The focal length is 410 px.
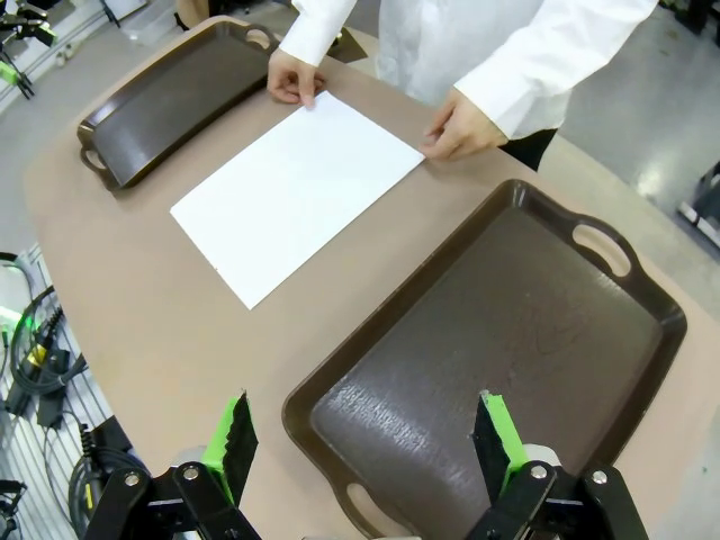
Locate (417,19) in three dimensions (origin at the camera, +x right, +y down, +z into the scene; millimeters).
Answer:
(84, -400, 521)

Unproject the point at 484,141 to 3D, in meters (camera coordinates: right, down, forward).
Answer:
(0.138, -0.162, 0.428)

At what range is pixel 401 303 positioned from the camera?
419mm

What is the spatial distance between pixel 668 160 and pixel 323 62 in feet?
6.134

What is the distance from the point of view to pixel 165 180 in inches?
21.80

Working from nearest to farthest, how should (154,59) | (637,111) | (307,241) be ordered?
(307,241)
(154,59)
(637,111)

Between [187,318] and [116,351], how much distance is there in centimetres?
11.3

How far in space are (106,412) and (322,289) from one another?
0.448 m

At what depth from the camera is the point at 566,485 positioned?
86 millimetres

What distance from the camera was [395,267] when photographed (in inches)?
17.97

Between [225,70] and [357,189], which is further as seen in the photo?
[225,70]

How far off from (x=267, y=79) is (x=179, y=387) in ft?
1.625

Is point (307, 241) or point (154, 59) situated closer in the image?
point (307, 241)

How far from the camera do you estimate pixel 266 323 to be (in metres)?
0.445

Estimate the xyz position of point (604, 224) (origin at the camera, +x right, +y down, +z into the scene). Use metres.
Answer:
(0.285, -0.070, 0.416)

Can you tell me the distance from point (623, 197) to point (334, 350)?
1.642m

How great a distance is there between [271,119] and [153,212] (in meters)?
0.226

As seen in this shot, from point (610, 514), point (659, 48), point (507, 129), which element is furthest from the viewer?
point (659, 48)

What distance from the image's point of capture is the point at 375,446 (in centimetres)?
37.5

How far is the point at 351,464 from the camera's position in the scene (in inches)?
14.57

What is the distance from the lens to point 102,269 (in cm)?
50.3

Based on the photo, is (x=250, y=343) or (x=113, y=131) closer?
(x=250, y=343)

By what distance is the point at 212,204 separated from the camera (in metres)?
0.522
